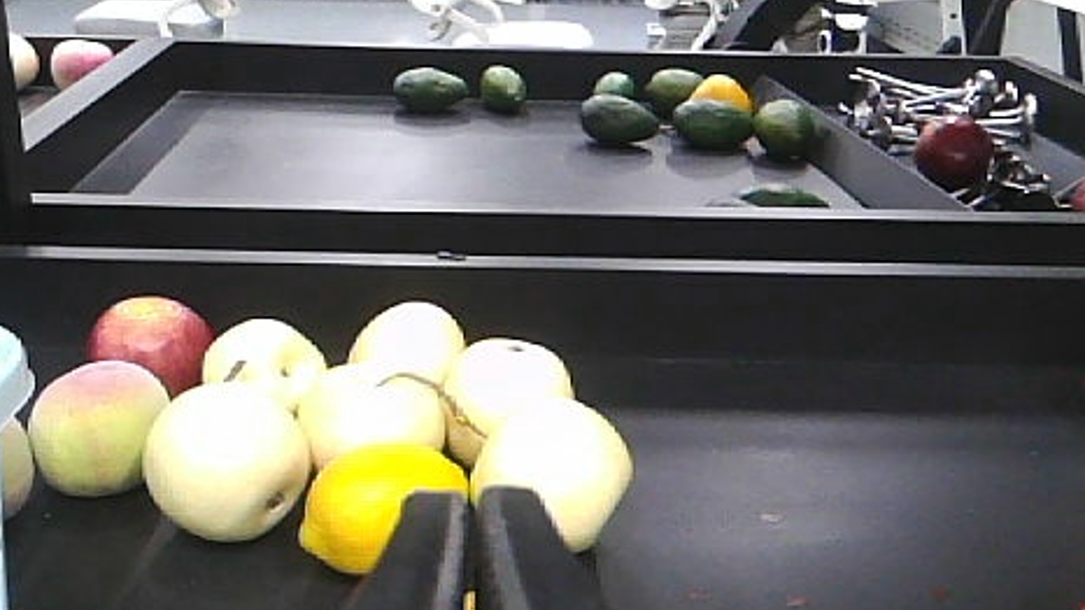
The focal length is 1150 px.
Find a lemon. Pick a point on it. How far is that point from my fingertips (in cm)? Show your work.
Where the fingertips would meet: at (467, 576), depth ≈ 12.0 cm
Lemon: at (355, 504), depth ≈ 56.3 cm
Ahead = object depth - fingertip depth = 56.3 - 12.0 = 44.3 cm
Right of the fingertips ≈ -5.5 cm
Down from the fingertips ≈ 7.5 cm
Straight-line distance = sqrt(ahead^2 + right^2 + down^2) = sqrt(44.3^2 + (-5.5)^2 + 7.5^2) = 45.3 cm
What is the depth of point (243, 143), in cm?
132.0
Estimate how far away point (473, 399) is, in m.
0.653
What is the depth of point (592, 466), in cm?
57.7
